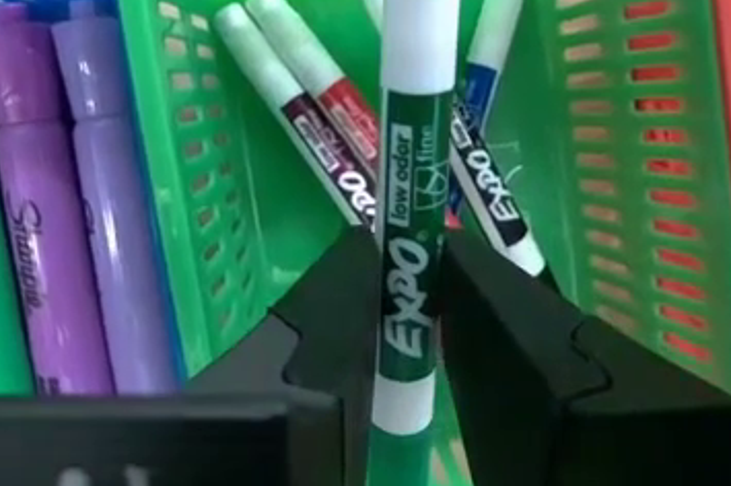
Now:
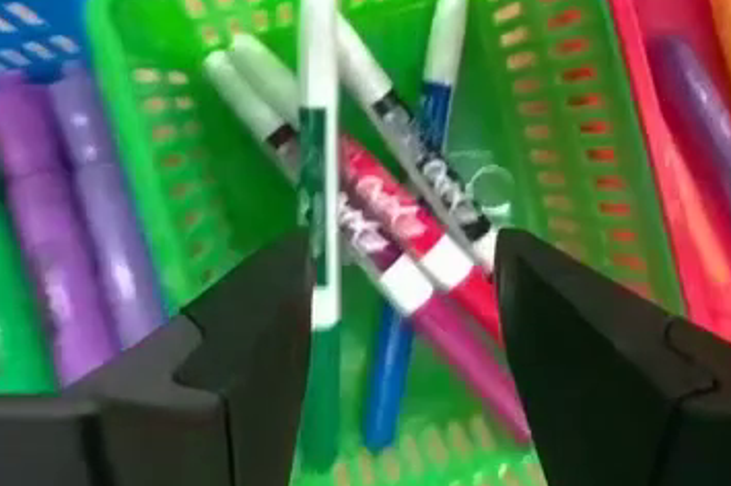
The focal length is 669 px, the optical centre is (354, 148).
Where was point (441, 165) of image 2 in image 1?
[485, 156]
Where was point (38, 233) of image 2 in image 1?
[23, 190]
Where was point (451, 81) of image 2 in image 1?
[498, 65]
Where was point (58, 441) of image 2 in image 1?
on the gripper
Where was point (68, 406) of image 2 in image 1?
on the gripper
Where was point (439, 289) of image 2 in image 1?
hidden
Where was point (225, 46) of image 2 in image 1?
out of view
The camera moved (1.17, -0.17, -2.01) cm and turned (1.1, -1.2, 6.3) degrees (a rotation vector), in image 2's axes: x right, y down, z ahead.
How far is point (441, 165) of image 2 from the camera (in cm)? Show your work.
Match in image 1: (485, 156)
Lens distortion: small
Corrected for the turn = (485, 156) rotated by (-1.1, 1.2, -6.3) degrees = (500, 154)
Disparity in x = 500 - 441 = 59 px
Pixels from centre = 500 - 354 = 146 px
Depth = (focal length * move right - pixels from centre * move ahead) / disparity = (669 * 1.17 - 146 * (-2.01)) / 59 = (782.73 - (-293.46)) / 59 = 1076.19 / 59 = 18.2 cm
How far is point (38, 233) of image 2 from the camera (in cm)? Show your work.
Match in image 1: (23, 190)
Lens distortion: small
Corrected for the turn = (23, 190) rotated by (-1.1, 1.2, -6.3) degrees = (47, 237)
Disparity in x = 47 - 38 = 9 px, too small to triangulate
Estimated depth: about 17.7 cm
